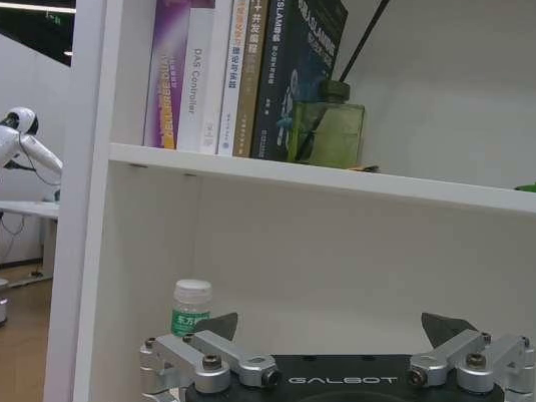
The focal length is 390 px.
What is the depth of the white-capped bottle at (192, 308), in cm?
42.1
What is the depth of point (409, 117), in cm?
59.7
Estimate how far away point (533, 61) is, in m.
0.567
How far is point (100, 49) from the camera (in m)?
0.655
